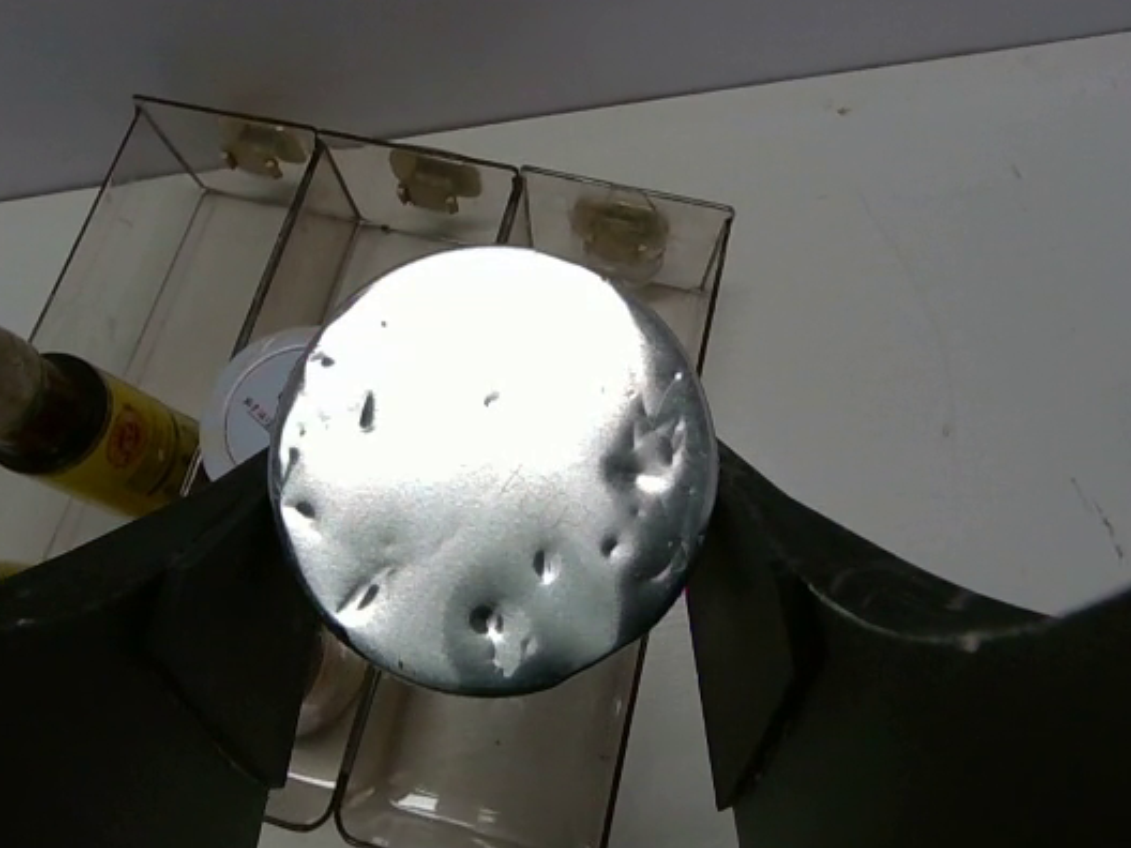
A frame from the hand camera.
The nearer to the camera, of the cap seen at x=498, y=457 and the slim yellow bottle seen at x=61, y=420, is the cap.
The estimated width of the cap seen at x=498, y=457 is 54 mm.
